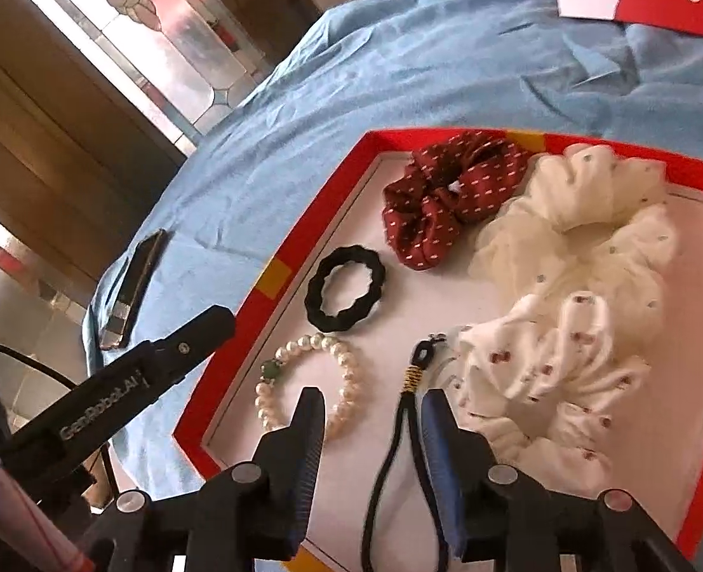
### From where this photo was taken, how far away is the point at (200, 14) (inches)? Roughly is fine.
Estimated at 30 in.

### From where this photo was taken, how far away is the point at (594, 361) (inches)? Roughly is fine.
Estimated at 4 in.

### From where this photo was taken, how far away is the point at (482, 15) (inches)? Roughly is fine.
Estimated at 15 in.

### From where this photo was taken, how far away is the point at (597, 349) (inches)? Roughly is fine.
Estimated at 4 in.

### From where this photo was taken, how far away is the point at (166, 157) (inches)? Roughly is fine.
Estimated at 34 in.

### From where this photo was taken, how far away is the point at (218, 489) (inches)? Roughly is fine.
Estimated at 3 in.

